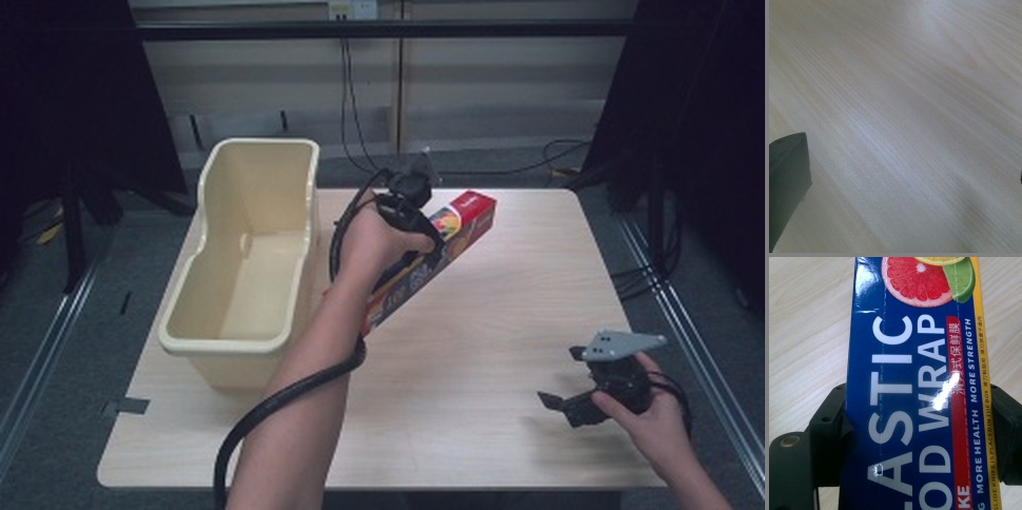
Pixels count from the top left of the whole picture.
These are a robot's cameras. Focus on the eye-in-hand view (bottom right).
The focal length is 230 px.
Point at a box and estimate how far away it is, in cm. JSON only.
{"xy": [917, 363], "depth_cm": 8.6}
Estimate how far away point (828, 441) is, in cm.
7.3
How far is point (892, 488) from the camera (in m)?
0.07
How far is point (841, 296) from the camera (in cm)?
26.4
